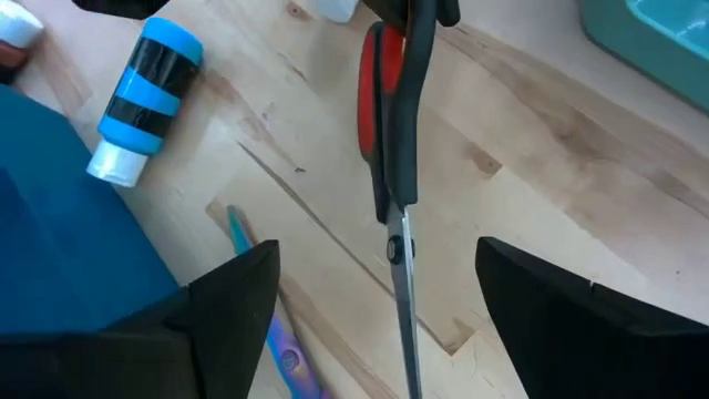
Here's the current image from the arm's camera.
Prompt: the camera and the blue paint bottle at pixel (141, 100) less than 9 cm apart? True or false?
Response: False

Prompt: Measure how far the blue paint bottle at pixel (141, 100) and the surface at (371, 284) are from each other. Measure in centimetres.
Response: 16.6 cm

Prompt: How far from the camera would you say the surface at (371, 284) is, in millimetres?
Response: 188 mm

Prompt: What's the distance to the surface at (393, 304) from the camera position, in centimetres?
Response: 18.4 cm

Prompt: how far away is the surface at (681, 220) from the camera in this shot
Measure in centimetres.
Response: 15.9 cm

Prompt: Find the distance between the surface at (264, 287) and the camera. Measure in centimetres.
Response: 8.9 cm

